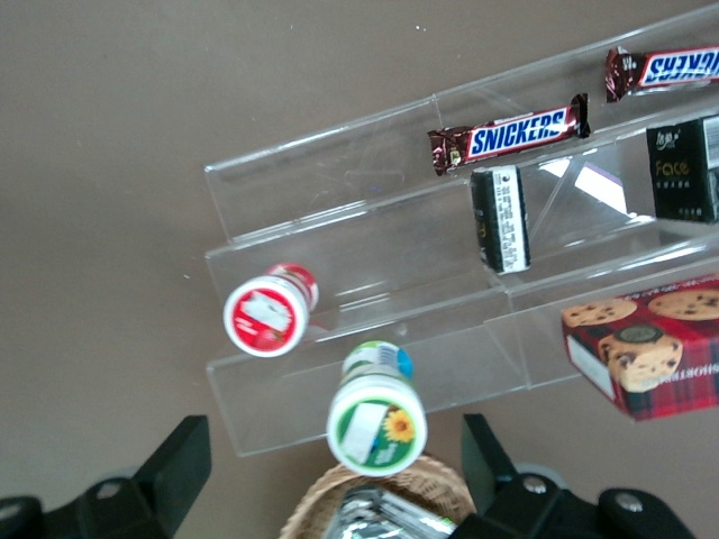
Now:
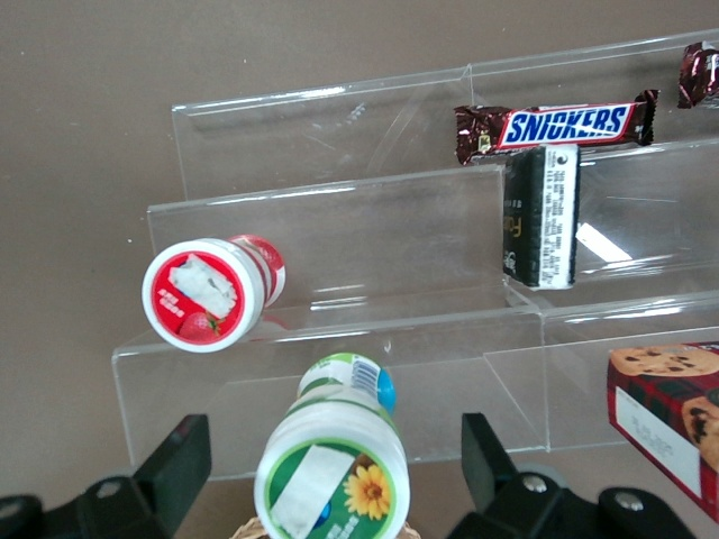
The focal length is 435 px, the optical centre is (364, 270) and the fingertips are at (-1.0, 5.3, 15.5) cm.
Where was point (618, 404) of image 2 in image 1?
[570, 347]
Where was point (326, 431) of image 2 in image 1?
[366, 394]
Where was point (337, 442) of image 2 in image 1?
[374, 399]
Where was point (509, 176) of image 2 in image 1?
[473, 190]
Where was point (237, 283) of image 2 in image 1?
[289, 305]
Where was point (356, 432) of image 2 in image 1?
[386, 391]
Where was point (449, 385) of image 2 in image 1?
[450, 352]
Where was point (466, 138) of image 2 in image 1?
[441, 155]
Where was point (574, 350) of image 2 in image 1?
[543, 311]
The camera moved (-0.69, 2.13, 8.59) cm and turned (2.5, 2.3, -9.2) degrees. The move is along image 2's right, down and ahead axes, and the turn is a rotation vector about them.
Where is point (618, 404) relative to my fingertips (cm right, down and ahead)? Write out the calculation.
In image 1: (570, 347)
Lens distortion: small
Without the rotation = (570, 347) rotated by (-2.5, -2.3, 9.2) degrees = (535, 396)
Parallax in x = 535 - 618 = -83 px
Pixels from centre = 535 - 364 = 171 px
Depth = (focal length * move right - pixels from centre * move ahead) / parallax = (435 * (-0.69) - 171 * 8.59) / (-83) = (-300.15 - 1468.89) / (-83) = -1769.04 / (-83) = 21.3 cm
Right of the camera ≈ 12.6 cm
Down from the camera ≈ 6.7 cm
Offset = (right, down, depth) - fingertips = (12.6, 6.7, 21.3) - (-1.0, 5.3, 15.5) = (13.6, 1.4, 5.8) cm
If I closed now, would that point be between the fingertips? no
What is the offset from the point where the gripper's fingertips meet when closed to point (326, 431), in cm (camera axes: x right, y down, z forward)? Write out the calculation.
In image 1: (366, 394)
Lens distortion: small
Without the rotation = (366, 394) rotated by (-2.5, -2.3, 9.2) degrees = (327, 412)
Parallax in y = 412 - 431 = -19 px
Pixels from centre = 412 - 270 = 142 px
Depth = (focal length * move down - pixels from centre * move ahead) / parallax = (435 * 2.13 - 142 * 8.59) / (-19) = (926.55 - 1219.78) / (-19) = -293.23 / (-19) = 15.4 cm
Right of the camera = (x - centre x) * depth / focal length = (326 - 364) * 15.4 / 435 = -1.3 cm
Down from the camera = (y - centre y) * depth / focal length = (431 - 270) * 15.4 / 435 = 5.7 cm
Offset = (right, down, depth) - fingertips = (-1.3, 5.7, 15.4) - (-1.0, 5.3, 15.5) = (-0.3, 0.4, -0.1) cm
If I closed now, would that point be between the fingertips? yes
